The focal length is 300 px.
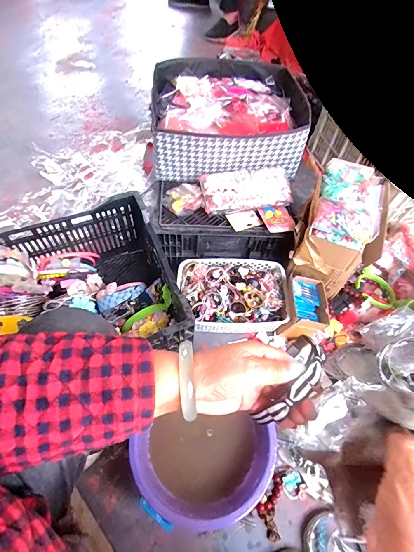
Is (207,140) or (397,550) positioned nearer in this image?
(397,550)

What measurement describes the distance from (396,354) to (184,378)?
66.0cm

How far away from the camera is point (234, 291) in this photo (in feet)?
2.63

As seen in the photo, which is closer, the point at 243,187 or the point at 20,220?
the point at 243,187

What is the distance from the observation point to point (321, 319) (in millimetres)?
779

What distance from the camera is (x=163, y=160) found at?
2.621 feet

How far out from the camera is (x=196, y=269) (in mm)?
842

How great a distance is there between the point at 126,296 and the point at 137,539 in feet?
1.62

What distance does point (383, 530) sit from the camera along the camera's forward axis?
0.676 feet

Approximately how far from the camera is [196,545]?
615mm

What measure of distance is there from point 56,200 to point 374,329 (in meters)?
1.05

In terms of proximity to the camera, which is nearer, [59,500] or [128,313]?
[59,500]

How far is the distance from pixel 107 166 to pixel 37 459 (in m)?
0.99

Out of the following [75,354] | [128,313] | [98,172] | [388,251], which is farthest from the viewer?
[98,172]

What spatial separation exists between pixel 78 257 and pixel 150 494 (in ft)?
1.85

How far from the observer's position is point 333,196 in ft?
2.48

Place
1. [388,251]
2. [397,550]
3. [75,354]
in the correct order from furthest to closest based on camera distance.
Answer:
[388,251]
[75,354]
[397,550]

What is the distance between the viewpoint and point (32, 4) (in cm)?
190.7

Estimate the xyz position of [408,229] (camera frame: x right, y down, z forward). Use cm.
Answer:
(65.1, -15.0, 98.1)

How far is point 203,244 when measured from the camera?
85.5 centimetres

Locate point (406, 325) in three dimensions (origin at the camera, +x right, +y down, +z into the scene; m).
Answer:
(0.512, 0.127, 0.781)

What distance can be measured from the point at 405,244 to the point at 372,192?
12.40 inches

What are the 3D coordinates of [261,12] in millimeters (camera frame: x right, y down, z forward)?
(299, -1452, 1674)
